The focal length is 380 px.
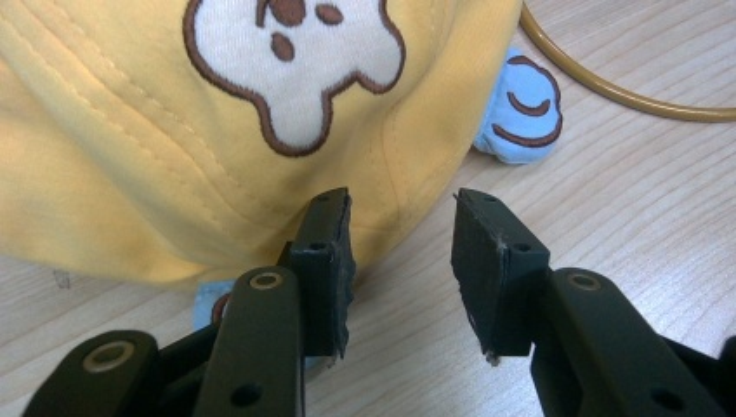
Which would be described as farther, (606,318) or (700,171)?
(700,171)

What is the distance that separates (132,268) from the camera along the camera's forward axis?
12.0 cm

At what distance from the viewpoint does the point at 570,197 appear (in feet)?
0.490

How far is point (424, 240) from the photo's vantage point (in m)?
0.147

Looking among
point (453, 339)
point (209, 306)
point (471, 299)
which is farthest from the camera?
point (453, 339)

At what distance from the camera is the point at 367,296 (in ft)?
0.464

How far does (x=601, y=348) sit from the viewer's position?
0.053 m

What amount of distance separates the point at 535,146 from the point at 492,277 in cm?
8.1

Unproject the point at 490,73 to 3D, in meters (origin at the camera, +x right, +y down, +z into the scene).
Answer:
(0.040, -0.045, 0.124)

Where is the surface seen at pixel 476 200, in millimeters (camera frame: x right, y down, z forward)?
(27, -2, 95)

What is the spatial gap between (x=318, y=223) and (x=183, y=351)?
0.036 meters

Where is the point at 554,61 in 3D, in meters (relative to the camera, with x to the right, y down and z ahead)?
(0.083, -0.065, 0.166)

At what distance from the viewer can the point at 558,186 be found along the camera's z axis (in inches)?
5.94

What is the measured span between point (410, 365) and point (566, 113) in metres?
0.122

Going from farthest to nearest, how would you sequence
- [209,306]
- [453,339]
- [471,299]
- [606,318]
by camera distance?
[453,339], [209,306], [471,299], [606,318]

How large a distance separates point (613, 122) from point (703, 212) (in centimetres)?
4.8

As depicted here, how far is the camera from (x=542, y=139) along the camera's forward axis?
13.9 cm

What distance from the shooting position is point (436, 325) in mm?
137

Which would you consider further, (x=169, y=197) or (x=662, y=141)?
(x=662, y=141)

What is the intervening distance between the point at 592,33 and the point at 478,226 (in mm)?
144

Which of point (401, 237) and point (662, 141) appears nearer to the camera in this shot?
point (401, 237)

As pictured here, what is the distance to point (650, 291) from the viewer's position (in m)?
0.137

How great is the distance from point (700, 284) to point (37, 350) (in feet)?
0.822
